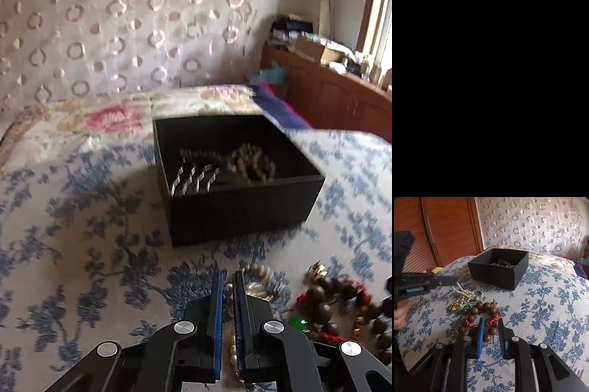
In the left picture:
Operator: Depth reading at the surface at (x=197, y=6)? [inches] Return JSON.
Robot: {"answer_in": 61.0}
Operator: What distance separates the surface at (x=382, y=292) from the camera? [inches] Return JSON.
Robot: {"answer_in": 6.2}
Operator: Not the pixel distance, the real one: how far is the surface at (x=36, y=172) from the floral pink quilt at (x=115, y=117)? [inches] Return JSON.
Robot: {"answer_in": 34.1}
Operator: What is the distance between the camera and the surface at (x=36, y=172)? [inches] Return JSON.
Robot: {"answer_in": 10.9}
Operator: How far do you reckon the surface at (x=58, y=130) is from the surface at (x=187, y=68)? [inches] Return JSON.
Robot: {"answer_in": 52.4}
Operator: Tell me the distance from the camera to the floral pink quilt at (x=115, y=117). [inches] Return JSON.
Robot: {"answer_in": 41.8}
